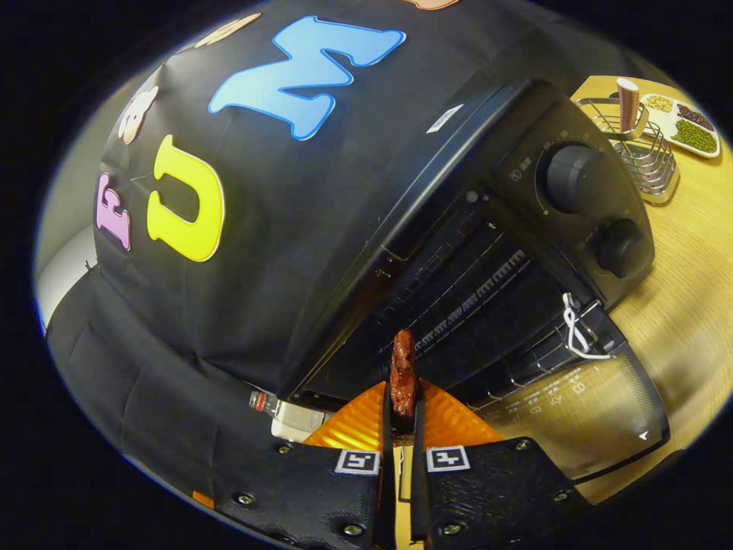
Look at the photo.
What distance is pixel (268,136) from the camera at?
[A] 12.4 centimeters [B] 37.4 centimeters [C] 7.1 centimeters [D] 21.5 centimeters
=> B
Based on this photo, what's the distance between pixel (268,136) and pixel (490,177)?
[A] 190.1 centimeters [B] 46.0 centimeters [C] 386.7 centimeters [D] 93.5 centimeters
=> B
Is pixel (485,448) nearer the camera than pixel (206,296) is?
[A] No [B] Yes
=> B
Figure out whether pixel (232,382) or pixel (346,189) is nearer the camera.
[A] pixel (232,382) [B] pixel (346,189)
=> B
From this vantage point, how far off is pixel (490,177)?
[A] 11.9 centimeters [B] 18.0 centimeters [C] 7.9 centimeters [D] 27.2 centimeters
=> C
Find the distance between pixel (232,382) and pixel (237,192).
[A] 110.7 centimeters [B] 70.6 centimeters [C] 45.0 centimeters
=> B
